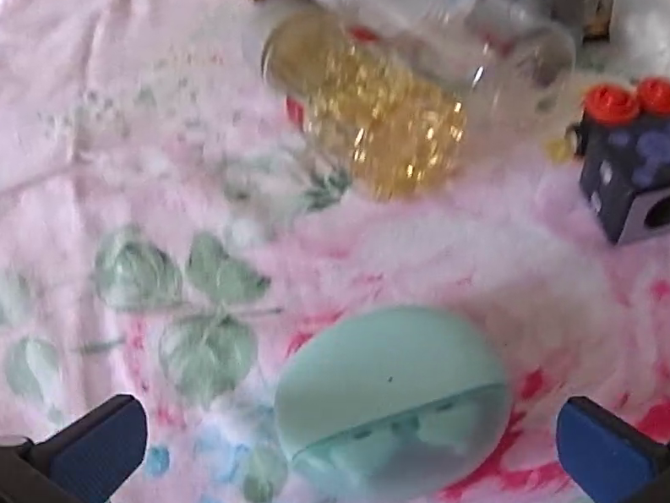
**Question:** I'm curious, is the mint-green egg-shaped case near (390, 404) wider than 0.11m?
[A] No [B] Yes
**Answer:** [A] No

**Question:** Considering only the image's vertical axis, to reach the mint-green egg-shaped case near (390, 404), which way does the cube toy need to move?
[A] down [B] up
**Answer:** [A] down

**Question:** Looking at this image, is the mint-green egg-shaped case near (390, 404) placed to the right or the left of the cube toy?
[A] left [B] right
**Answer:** [A] left

